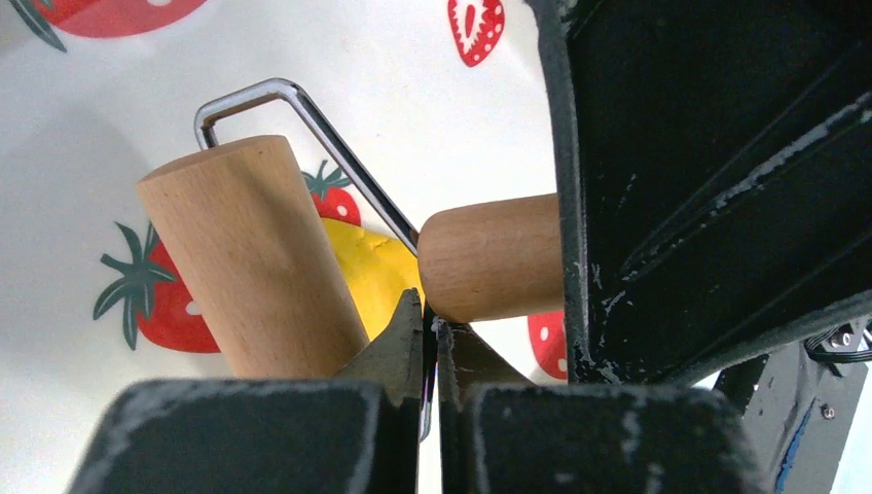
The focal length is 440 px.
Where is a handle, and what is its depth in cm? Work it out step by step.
Position in the image: (494, 257)
Edge pixels: (484, 203), (499, 319)
Size in pixels = √((499 − 484)² + (319 − 203)²) = 117 px
True size ≈ 2.8 cm
Depth = focal length × true size ÷ size in pixels = 440 × 2.8 ÷ 117 = 10.5 cm
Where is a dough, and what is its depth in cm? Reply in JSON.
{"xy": [374, 273], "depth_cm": 16.9}
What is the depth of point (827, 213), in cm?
6.0
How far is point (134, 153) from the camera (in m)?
0.144
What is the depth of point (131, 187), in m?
0.143
